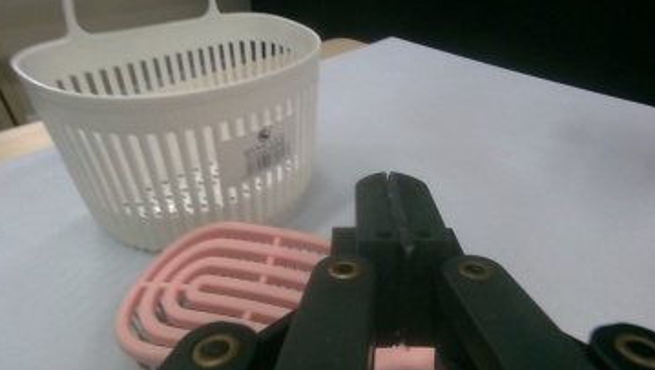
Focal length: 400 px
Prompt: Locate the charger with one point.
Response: I can't answer that: there isn't a charger in the photo.

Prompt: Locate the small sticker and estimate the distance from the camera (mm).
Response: (265, 146), 217 mm

